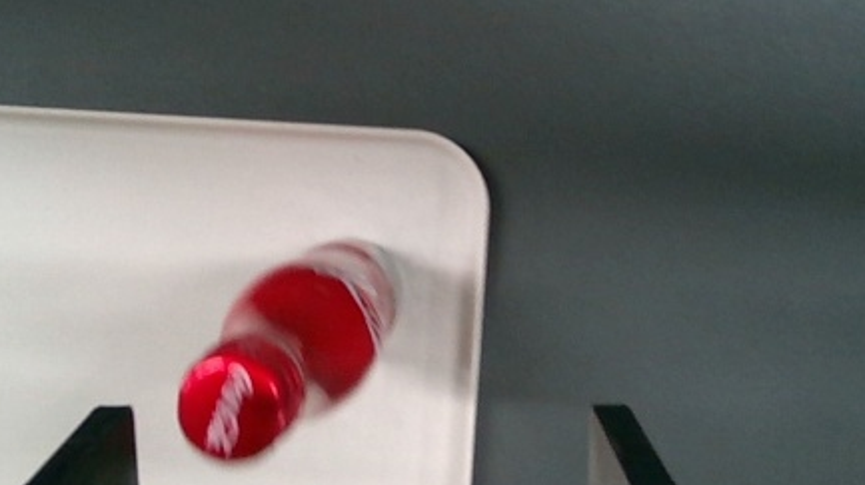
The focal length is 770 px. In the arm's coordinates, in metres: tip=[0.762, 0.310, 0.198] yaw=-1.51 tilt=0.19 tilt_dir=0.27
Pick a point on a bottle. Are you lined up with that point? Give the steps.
Bottle: at (294, 354)
Going straight down, the gripper lands at: (403, 294)
Error right in the image ≈ -0.025 m
Error up in the image ≈ 0.000 m
Image right, in the arm's axes = (cos(yaw), sin(yaw)) = (cos(-1.51), sin(-1.51)) = (0.061, -0.998)
Image up, in the arm's axes = (-sin(yaw), cos(yaw)) = (0.998, 0.061)
Move = error right × image right + error up × image up = -0.025 × (0.061, -0.998) + 0.000 × (0.998, 0.061) = (-0.002, 0.025) m
New position = tip + move = (0.762, 0.310) + (-0.002, 0.025) = (0.760, 0.335) m
Distance to move = √((-0.002)² + 0.025²) = 0.025 m
Lined up (within 0.02 m)? 0.025 ≥ 0.02, so no
